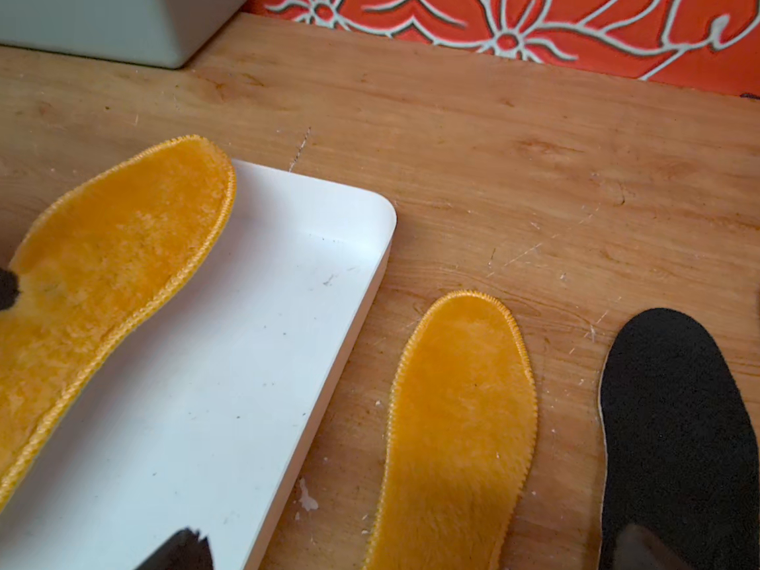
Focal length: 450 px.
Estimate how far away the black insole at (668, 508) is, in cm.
21.5
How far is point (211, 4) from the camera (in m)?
0.489
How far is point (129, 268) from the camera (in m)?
0.243
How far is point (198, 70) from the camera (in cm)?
47.2
